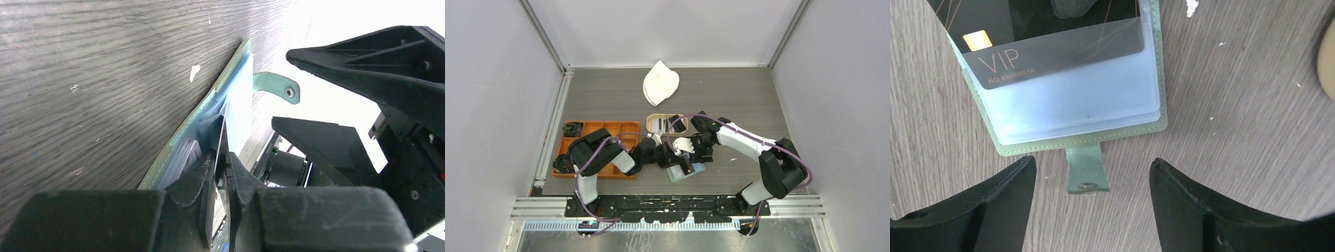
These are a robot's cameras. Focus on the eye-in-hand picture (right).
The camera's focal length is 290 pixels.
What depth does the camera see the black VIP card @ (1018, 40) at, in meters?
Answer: The black VIP card @ (1018, 40) sits about 0.131 m away.
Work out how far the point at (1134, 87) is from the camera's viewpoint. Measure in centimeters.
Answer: Close to 14.7 cm.
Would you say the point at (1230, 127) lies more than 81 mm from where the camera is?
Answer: Yes
